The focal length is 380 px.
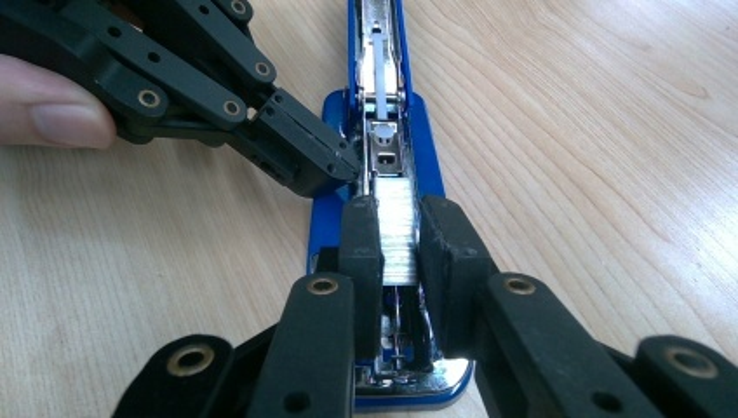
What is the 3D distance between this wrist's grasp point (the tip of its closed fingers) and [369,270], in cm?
4.1

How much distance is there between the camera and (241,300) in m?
0.140

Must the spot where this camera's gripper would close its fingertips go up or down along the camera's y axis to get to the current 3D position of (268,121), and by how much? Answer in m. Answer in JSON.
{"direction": "up", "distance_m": 0.034}

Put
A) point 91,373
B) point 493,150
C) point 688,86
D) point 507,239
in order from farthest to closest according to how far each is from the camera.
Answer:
point 688,86
point 493,150
point 507,239
point 91,373

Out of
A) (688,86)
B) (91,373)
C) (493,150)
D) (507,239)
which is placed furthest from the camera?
(688,86)

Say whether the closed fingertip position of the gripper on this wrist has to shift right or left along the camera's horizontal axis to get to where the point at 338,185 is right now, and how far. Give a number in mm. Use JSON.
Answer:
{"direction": "left", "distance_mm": 19}

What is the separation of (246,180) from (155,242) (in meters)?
0.043

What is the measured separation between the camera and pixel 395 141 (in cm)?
13.0

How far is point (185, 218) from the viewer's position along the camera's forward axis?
0.154 metres

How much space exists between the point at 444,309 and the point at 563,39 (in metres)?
0.218

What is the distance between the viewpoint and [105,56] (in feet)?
0.305

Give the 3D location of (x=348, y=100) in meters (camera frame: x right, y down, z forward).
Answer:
(-0.008, -0.047, 0.164)

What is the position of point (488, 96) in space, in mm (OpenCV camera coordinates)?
(63, -59, 198)

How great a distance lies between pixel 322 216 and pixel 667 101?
202mm

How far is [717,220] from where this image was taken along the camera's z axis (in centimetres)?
17.1

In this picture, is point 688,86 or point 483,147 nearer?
point 483,147

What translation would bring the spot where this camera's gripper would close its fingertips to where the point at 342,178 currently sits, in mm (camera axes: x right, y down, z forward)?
(-18, -17, 17)

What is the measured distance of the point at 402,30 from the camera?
16.7cm

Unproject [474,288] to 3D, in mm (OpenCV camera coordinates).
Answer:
(21, 15, 73)

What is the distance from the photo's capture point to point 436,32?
0.220 m

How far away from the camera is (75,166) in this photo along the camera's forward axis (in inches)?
6.37

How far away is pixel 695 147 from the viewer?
0.627 feet

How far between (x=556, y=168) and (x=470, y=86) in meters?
0.061

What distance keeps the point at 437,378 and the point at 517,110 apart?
14.8cm

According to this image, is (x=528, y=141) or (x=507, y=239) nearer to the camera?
(x=507, y=239)

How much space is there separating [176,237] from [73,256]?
0.123 feet
